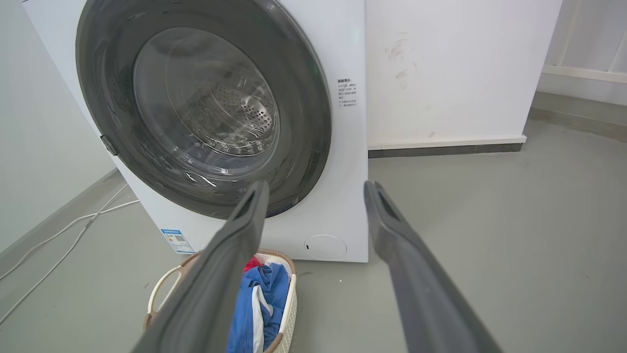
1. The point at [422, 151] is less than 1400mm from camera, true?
Yep
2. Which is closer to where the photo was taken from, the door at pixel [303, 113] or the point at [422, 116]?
door at pixel [303, 113]
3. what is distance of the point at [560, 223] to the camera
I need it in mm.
703
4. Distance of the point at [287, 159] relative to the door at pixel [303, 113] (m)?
0.105
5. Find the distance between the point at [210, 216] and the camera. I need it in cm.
58.1
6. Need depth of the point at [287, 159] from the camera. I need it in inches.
18.4
